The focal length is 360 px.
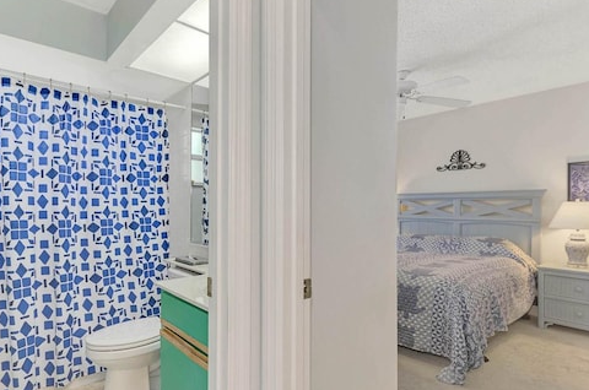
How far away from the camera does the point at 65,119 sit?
2199 mm

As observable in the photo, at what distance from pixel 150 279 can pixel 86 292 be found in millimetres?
444

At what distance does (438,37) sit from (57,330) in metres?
3.35

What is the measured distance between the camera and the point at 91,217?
2288 millimetres

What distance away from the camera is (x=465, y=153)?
4.56 meters

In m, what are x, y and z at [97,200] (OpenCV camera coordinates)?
(-1.36, 0.04, 2.32)

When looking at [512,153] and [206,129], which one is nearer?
[206,129]

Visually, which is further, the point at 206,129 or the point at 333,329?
the point at 206,129

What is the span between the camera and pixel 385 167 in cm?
142

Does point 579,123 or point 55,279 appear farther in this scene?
point 579,123

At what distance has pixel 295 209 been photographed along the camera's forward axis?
101cm

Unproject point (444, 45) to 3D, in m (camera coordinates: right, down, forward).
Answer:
(1.15, -1.16, 2.94)

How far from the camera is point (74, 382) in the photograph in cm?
216

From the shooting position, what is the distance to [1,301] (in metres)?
1.92

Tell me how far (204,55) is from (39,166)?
1.27 m

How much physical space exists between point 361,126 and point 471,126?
3746 mm

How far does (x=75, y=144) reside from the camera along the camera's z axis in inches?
88.1

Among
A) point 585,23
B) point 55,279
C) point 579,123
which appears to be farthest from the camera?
point 579,123

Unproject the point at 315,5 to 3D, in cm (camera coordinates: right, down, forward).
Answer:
(6, -59, 113)

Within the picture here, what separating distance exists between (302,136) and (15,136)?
1.98 metres

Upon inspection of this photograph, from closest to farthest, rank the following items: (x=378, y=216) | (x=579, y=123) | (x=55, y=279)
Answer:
(x=378, y=216), (x=55, y=279), (x=579, y=123)

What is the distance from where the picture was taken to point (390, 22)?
1.45 meters

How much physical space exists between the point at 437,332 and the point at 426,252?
1629mm
